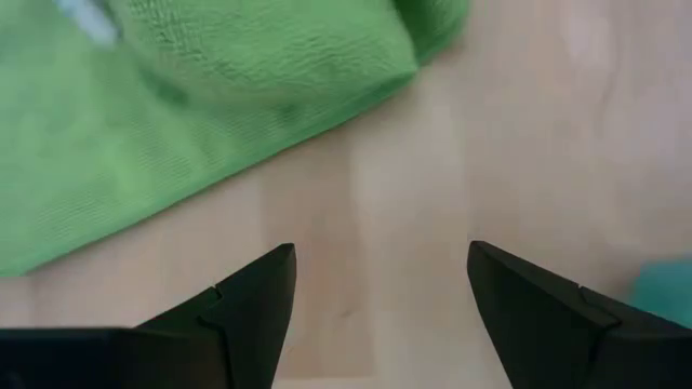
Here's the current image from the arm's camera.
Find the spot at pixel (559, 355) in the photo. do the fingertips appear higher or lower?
Higher.
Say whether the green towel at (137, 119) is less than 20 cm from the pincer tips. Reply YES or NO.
YES.
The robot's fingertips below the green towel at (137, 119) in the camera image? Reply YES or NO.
YES.
